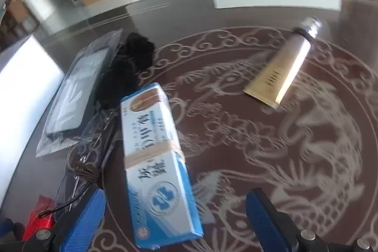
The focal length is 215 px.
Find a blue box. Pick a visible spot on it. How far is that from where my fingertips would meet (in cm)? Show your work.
Where the fingertips would meet: at (174, 191), depth ≈ 12.9 cm
Blue box: at (158, 169), depth ≈ 18.3 cm
Forward = object depth - fingertip depth = 18.3 - 12.9 = 5.4 cm
Right of the fingertips ≈ -1.4 cm
Down from the fingertips ≈ -0.4 cm
Straight-line distance = √(forward² + right² + down²) = √(5.4² + (-1.4)² + (-0.4)²) = 5.6 cm
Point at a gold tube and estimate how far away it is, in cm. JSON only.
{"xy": [285, 68], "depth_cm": 22.4}
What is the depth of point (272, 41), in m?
0.27
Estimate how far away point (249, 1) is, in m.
0.32
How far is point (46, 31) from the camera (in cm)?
225.5
